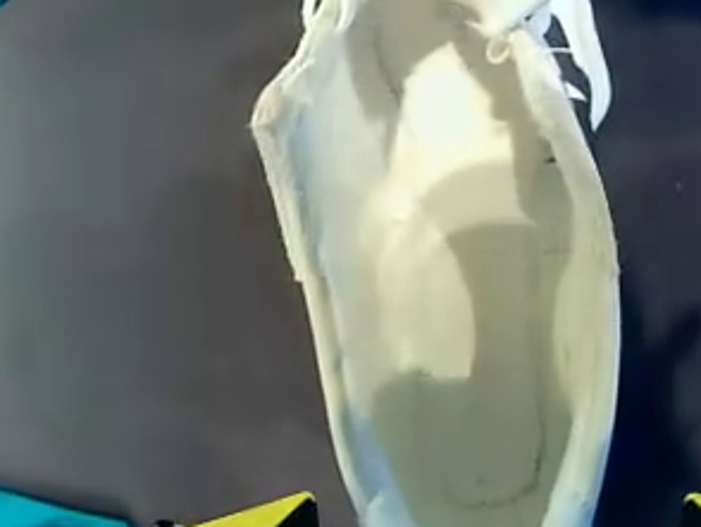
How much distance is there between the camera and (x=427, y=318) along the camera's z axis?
194mm

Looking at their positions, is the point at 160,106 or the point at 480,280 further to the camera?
the point at 160,106

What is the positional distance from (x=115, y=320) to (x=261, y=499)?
12.0 centimetres

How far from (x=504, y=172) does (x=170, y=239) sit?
0.162 meters

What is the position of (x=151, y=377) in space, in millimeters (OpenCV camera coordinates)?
(-106, 54, 242)

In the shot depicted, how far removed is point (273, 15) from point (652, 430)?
26.7 centimetres

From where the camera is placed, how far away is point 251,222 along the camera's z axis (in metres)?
0.230

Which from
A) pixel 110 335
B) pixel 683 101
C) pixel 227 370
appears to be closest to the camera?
pixel 683 101

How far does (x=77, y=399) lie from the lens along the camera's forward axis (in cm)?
26.0

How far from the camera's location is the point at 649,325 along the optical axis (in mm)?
174

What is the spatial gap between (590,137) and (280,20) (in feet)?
0.536

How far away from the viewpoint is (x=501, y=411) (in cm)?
18.6

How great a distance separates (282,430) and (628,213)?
0.176m

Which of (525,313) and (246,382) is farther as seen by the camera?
(246,382)

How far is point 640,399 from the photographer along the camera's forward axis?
17.2cm

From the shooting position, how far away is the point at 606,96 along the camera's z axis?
185 millimetres

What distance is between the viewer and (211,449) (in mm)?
229

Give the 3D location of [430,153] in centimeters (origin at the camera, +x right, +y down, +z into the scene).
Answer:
(3.0, -4.4, 19.6)

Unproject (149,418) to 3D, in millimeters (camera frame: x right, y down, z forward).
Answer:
(-110, 75, 242)

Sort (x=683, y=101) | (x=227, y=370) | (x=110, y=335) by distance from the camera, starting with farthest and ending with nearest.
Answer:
1. (x=110, y=335)
2. (x=227, y=370)
3. (x=683, y=101)

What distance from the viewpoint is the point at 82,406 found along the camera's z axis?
0.848 feet

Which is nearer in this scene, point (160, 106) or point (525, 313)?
point (525, 313)

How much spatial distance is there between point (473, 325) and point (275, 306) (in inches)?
3.45
